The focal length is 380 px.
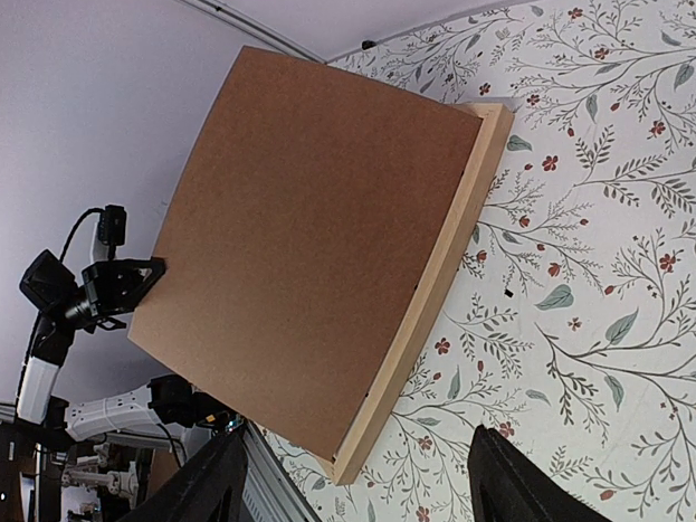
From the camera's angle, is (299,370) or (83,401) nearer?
(299,370)

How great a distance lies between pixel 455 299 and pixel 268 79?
0.314 metres

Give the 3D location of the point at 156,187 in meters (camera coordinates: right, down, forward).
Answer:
(-0.404, -0.155, 0.727)

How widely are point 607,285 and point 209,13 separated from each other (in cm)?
87.3

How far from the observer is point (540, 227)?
303mm

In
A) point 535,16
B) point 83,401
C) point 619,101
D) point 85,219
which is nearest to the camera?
point 619,101

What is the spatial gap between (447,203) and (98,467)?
1.551 m

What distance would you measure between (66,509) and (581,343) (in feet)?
13.888

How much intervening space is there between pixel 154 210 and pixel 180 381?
359 mm

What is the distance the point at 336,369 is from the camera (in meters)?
0.385

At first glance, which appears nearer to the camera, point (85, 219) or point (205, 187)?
point (205, 187)

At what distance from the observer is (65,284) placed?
0.419 m

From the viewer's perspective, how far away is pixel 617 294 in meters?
0.234

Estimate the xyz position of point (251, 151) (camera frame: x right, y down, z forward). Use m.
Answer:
(-0.106, -0.121, 0.401)

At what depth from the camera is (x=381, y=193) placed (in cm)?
37.6

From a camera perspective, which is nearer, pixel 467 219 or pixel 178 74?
pixel 467 219

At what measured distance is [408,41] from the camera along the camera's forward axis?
54.9cm

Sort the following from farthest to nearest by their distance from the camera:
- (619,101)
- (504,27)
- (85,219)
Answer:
1. (85,219)
2. (504,27)
3. (619,101)

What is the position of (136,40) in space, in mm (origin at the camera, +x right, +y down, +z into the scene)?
(-442, -459, 620)

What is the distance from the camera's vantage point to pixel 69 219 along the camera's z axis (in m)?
0.635

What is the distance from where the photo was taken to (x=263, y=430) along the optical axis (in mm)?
566

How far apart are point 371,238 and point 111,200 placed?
0.602m

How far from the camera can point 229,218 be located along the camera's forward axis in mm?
406
